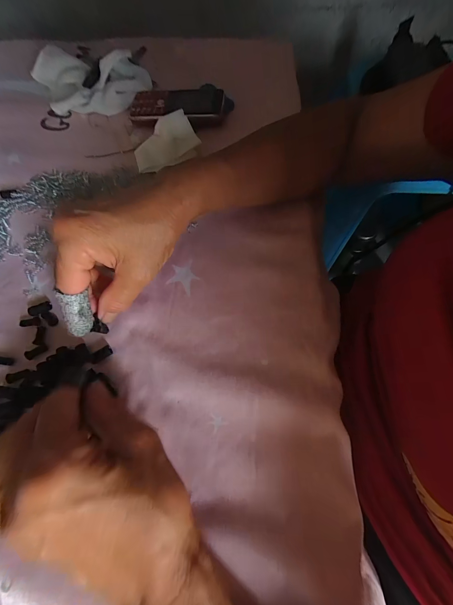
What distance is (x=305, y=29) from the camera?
52.0 centimetres

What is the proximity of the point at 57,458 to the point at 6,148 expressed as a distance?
387 millimetres

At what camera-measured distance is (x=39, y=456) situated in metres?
0.127

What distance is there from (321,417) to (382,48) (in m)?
0.810

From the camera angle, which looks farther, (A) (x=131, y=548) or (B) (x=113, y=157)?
(B) (x=113, y=157)

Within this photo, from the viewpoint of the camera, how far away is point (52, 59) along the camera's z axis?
34.9 cm

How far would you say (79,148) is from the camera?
1.068 ft

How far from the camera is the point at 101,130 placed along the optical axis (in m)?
0.340

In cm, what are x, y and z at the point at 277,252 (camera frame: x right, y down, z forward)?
(5.1, -5.1, 26.1)

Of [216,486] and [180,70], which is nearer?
[216,486]

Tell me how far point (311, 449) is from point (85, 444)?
0.505 feet

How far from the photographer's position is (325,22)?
53.2 centimetres

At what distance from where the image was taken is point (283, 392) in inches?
8.12

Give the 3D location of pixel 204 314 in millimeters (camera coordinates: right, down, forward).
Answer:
(-20, 12, 243)

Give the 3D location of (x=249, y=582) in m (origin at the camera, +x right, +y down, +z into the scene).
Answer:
(0.015, 0.177, 0.164)

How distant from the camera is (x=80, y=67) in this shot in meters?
0.354

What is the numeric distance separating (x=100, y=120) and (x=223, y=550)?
1.534 feet

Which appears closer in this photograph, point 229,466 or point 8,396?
point 229,466

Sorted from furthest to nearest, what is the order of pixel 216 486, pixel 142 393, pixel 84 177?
1. pixel 84 177
2. pixel 142 393
3. pixel 216 486

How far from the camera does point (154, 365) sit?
0.732 ft

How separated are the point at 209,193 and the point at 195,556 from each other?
0.755 feet

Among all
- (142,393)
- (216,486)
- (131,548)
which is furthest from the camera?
(142,393)

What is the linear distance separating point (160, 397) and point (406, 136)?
0.318 metres
